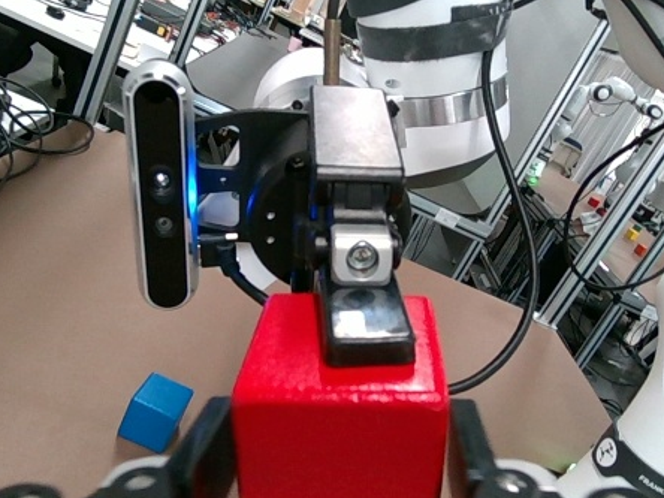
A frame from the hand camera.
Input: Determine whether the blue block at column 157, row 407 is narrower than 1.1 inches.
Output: no
